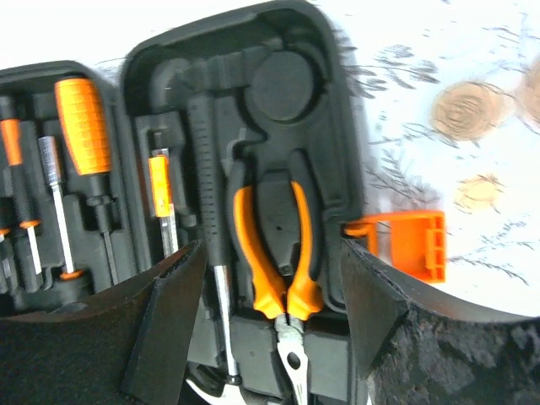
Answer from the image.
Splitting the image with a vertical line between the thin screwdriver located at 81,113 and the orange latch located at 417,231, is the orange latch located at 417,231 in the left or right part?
right

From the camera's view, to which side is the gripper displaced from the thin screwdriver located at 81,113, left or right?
right

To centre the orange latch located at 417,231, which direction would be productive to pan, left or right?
right

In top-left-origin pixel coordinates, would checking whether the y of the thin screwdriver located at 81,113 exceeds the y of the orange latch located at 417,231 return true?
no

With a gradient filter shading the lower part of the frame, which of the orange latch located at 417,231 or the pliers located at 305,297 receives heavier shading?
the pliers

